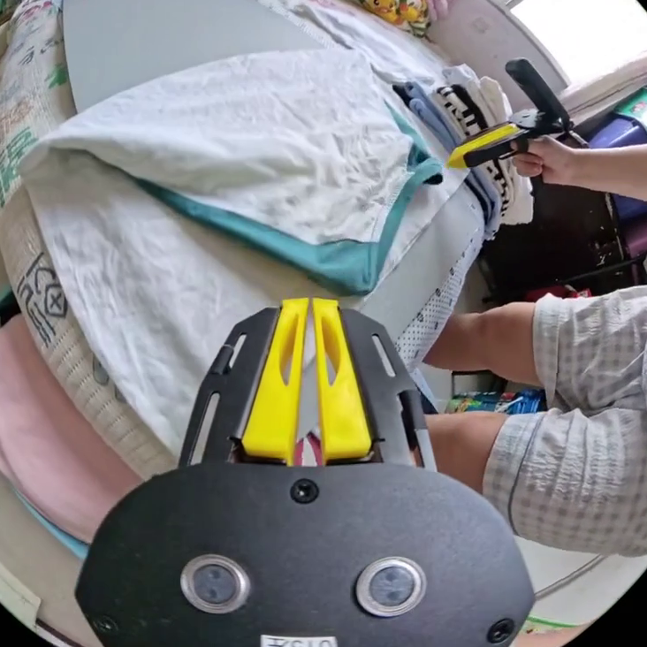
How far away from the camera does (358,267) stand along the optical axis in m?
0.263

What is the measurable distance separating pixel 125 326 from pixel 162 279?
0.054 m

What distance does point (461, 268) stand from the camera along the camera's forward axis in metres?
0.398

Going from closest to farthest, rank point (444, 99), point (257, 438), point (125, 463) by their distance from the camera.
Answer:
point (257, 438), point (125, 463), point (444, 99)

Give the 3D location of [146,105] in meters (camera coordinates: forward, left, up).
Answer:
(0.177, 0.219, 0.264)

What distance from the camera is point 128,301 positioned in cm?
17.5

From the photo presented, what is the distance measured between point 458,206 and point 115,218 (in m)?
0.548

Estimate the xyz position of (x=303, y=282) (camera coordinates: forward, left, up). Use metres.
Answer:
(0.244, 0.020, 0.041)

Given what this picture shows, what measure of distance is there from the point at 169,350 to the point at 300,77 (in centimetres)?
45.0

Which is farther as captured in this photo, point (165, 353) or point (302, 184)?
point (302, 184)

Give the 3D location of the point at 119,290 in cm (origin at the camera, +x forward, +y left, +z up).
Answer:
(17.2, 18.0, 2.5)

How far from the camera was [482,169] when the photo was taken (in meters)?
0.462

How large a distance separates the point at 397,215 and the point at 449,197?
0.195m

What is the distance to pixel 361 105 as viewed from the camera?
32.7 cm

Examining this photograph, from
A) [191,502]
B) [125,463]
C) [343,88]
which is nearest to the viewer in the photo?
[191,502]

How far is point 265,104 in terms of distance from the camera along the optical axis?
0.809 ft

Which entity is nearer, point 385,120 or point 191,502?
point 191,502

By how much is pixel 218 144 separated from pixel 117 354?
0.245 meters

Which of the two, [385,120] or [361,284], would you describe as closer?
[361,284]

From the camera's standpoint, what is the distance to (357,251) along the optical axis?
0.877 ft

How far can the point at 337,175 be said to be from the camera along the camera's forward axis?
0.275m

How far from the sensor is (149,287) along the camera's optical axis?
0.599 feet

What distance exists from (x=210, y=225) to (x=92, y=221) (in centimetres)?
12.7
